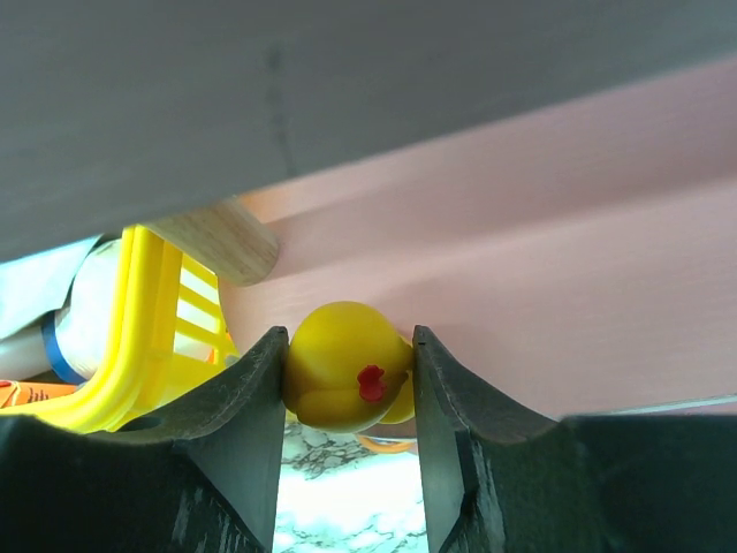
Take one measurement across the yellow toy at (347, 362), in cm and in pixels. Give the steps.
Real size ≈ 3.6 cm
Edges: (346, 302), (349, 431)
Apparent size = sqrt((349 - 346)^2 + (431 - 302)^2) = 129 px
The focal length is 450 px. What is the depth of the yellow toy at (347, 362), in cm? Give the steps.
Depth = focal length * real size / apparent size = 450 * 3.6 / 129 = 12.6 cm
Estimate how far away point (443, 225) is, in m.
0.185
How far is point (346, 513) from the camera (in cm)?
33.8
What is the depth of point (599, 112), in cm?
18.4
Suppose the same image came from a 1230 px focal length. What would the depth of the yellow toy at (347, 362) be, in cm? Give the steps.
Depth = focal length * real size / apparent size = 1230 * 3.6 / 129 = 34.3 cm
